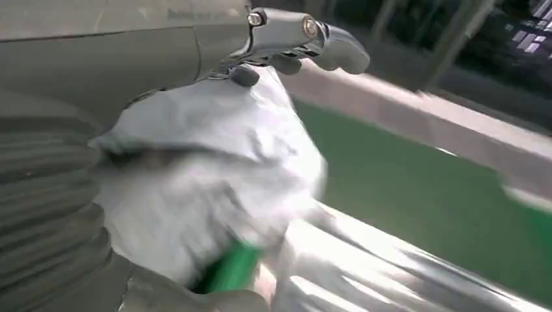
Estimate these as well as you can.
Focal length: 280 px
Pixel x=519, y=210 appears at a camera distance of 45.1 cm.
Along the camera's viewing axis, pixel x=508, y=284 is 33.3 cm out.
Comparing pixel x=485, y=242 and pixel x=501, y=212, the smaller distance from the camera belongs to pixel x=485, y=242.
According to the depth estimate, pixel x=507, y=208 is 45.0 cm from the camera.
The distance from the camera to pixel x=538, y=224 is 43.3 cm.
